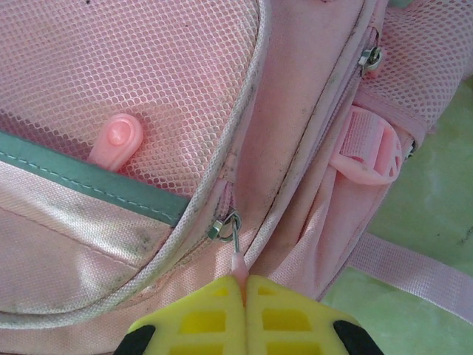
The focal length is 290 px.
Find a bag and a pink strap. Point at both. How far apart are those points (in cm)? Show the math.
Bag: at (268, 136), depth ≈ 11.1 cm
Pink strap: at (412, 273), depth ≈ 18.2 cm
Offset across the image ≈ 12.6 cm
Depth offset = 18.2 - 11.1 = 7.1 cm
Straight-line distance = √(offset across the image² + depth offset²) = √(12.6² + 7.1²) = 14.5 cm
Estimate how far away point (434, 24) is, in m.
0.15
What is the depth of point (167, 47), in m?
0.10
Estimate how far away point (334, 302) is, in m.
0.18
